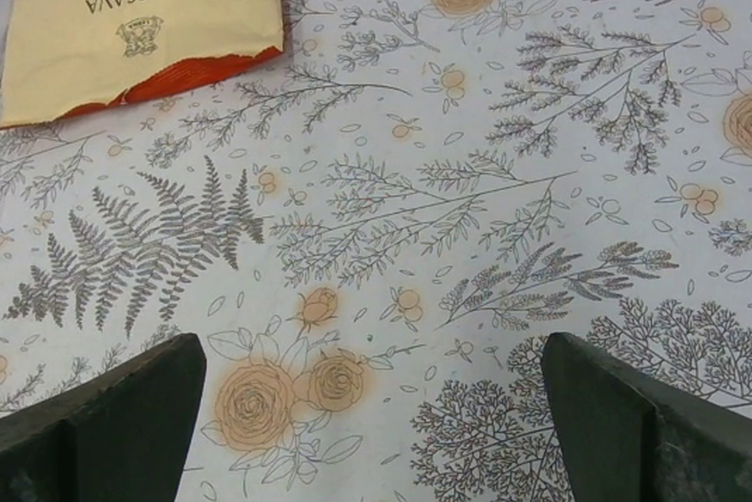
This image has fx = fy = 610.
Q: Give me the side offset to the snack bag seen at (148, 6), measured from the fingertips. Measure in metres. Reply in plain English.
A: Maybe 0.14 metres left.
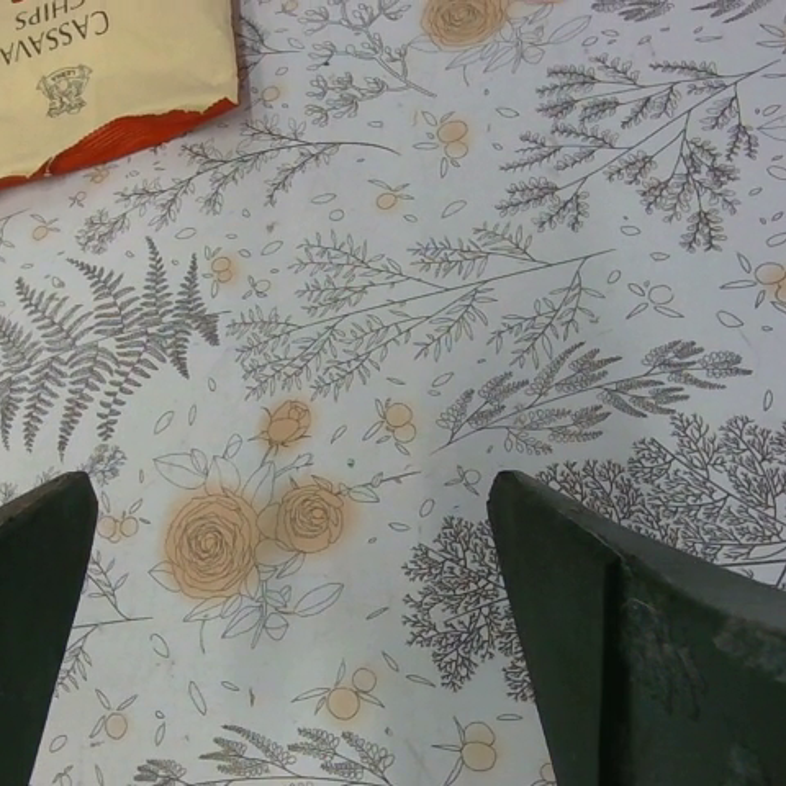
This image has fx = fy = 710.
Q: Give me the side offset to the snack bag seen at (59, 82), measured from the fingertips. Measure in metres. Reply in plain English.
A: Maybe 0.12 metres left.
